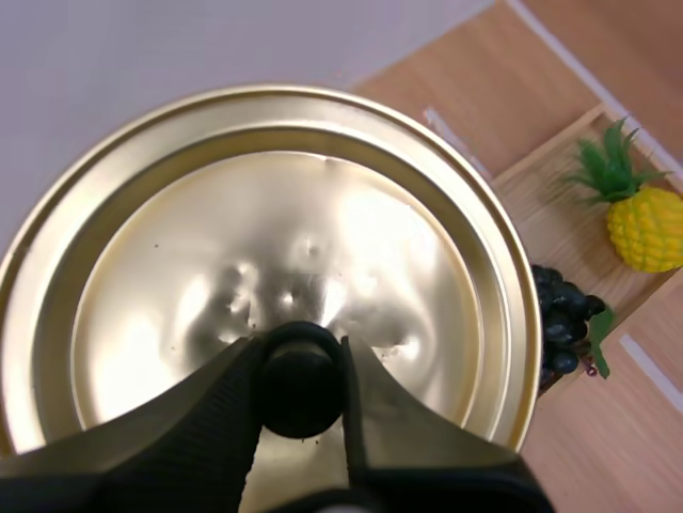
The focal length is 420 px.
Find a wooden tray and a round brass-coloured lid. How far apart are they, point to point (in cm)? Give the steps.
Wooden tray: pixel (562, 232), depth: about 35.9 cm
Round brass-coloured lid: pixel (245, 211), depth: about 16.6 cm
Difference in the image plane: about 22.7 cm
Depth difference = 35.9 - 16.6 = 19.3 cm
Distance = sqrt(difference in the image plane^2 + depth difference^2) = sqrt(22.7^2 + 19.3^2) = 29.8 cm
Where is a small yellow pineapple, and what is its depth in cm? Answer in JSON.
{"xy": [646, 214], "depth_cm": 31.3}
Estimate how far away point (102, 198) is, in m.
0.15
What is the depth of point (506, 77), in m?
0.41
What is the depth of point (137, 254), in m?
0.16
